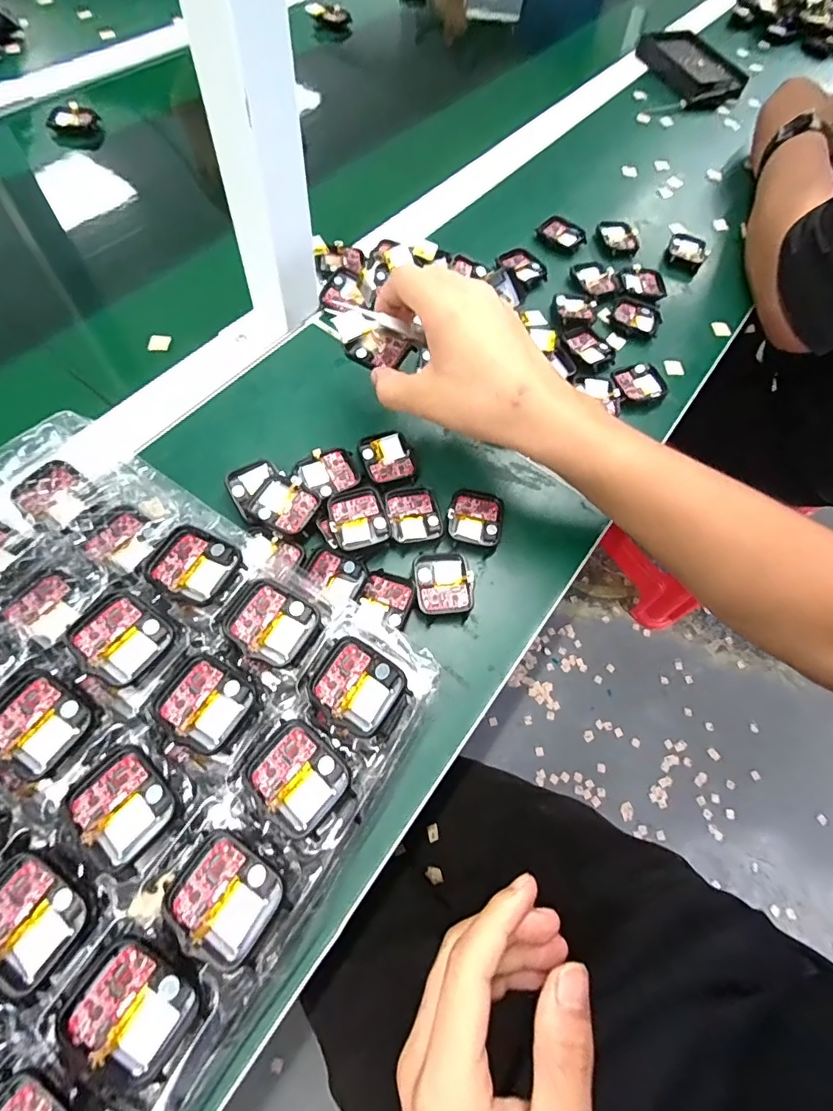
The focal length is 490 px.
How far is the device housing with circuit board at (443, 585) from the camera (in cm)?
32.4
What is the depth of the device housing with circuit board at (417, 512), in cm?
34.3
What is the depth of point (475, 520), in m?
0.342
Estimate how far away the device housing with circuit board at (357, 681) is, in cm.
23.9
